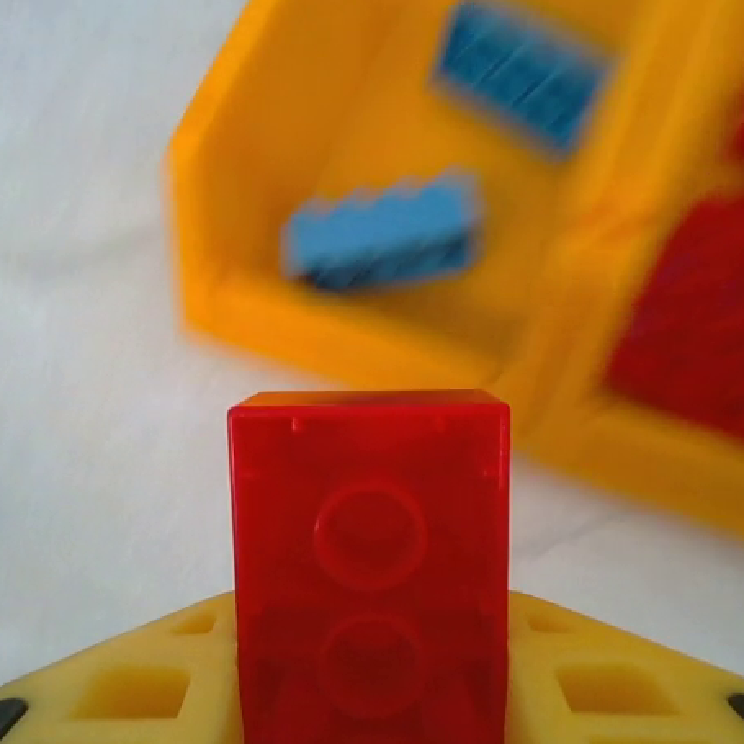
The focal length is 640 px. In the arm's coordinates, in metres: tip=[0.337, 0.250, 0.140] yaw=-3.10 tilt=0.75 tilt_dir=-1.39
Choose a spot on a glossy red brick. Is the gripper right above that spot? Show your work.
Glossy red brick: pixel (370, 564)
Spot straight below the gripper: (372, 628)
Offset right in the image: about 0.003 m
Offset up in the image: about 0.009 m
Image right, in the arm's axes = (cos(yaw), sin(yaw)) = (cos(-3.10), sin(-3.10)) = (-0.999, -0.042)
Image up, in the arm's axes = (-sin(yaw), cos(yaw)) = (0.042, -0.999)
Move = offset right * image right + offset up * image up = 0.003 * (-0.999, -0.042) + 0.009 * (0.042, -0.999) = (-0.003, -0.009) m
Goal = tip + move = (0.337, 0.250) + (-0.003, -0.009) = (0.334, 0.241) m
Distance to move = sqrt((-0.003)^2 + (-0.009)^2) = 0.009 m
Lined up (within 0.02 m)? 0.009 < 0.02, so yes
